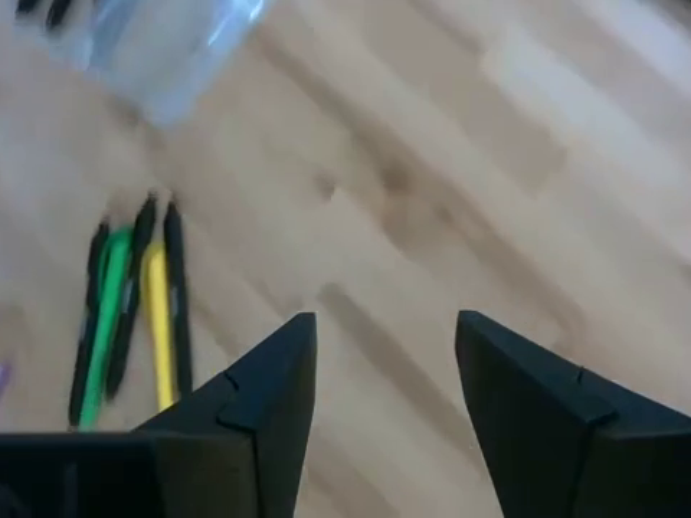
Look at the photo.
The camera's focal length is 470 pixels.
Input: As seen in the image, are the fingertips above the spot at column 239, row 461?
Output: yes
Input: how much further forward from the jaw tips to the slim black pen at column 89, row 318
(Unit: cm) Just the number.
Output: 18.8
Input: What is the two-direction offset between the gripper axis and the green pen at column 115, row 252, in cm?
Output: left: 17.4, down: 5.4
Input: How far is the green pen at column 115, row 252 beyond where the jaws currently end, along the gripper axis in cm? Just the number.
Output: 20.8
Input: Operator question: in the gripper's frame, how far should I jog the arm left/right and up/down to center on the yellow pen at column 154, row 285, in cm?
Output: left: 14.4, down: 7.3
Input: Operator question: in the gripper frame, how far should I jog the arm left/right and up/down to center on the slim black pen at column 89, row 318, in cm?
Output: left: 19.0, down: 9.5
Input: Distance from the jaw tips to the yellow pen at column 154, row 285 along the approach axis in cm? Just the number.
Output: 19.4
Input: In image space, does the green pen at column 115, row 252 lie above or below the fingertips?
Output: above
